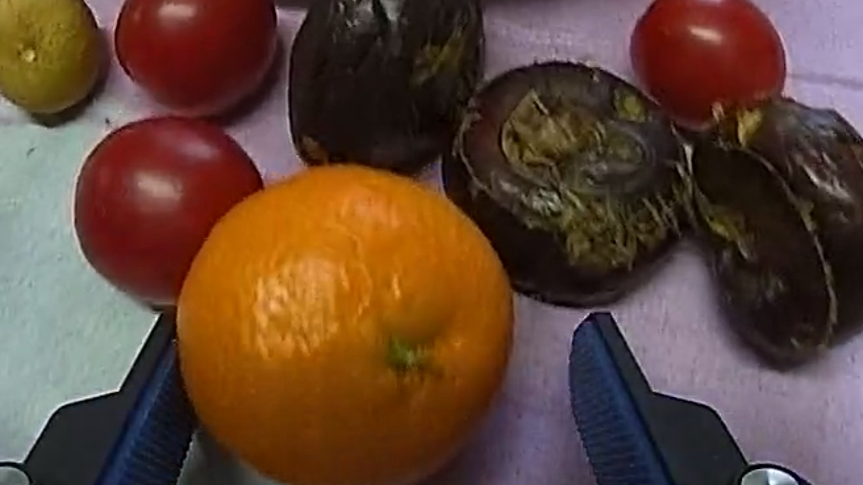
Q1. Would `dist(the big orange located at (x=346, y=329)) < dist(the small yellow-green fruit located at (x=40, y=42))` evaluate to true, with dist measured from the camera?
A1. Yes.

Q2. Suppose wrapping paper unrolled sideways across the frame reached the big orange located at (x=346, y=329) first and the small yellow-green fruit located at (x=40, y=42) second. Which edge, right or left, did it start at?
A2. Right.

Q3. If the camera were centred on the big orange located at (x=346, y=329) and should pan to centre the small yellow-green fruit located at (x=40, y=42), which pan direction would be an error, right or left?
A3. Right.

Q4. If someone denied that the big orange located at (x=346, y=329) is farther from the camera than the small yellow-green fruit located at (x=40, y=42), would they be wrong or right?
A4. Right.

